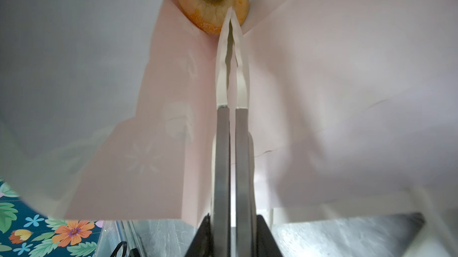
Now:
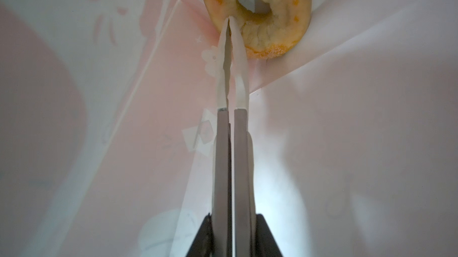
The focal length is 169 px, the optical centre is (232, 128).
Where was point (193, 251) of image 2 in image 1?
on the gripper
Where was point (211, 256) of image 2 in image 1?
on the gripper
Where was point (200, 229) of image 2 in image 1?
on the gripper
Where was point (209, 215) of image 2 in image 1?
on the gripper
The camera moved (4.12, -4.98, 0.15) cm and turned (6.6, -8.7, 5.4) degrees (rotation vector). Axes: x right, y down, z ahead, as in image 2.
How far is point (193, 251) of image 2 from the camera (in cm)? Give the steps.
In image 1: it moves with the camera, so can't triangulate
Estimated depth ≈ 6.7 cm
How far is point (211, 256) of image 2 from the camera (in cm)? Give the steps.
In image 1: it moves with the camera, so can't triangulate
Estimated depth ≈ 7.8 cm
